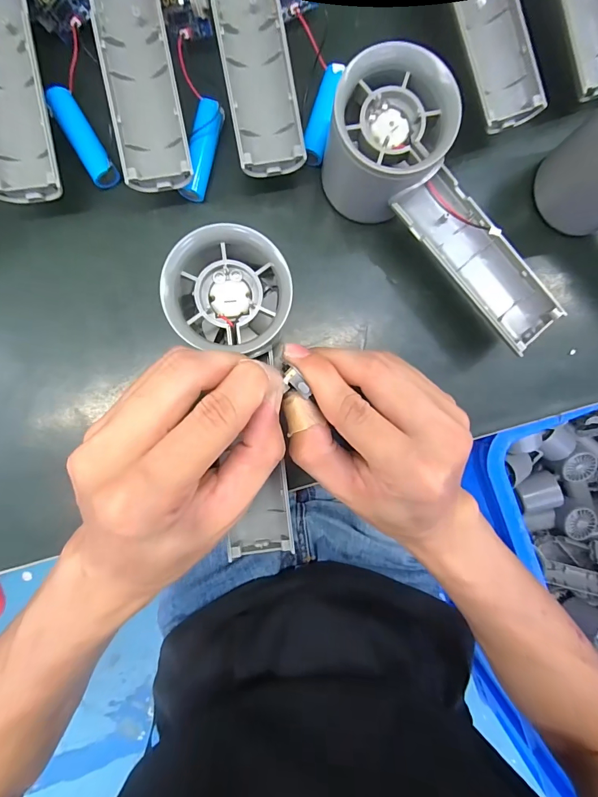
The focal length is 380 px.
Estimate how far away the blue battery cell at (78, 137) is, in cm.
20.7
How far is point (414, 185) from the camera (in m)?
0.173
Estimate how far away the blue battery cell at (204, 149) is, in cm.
21.2
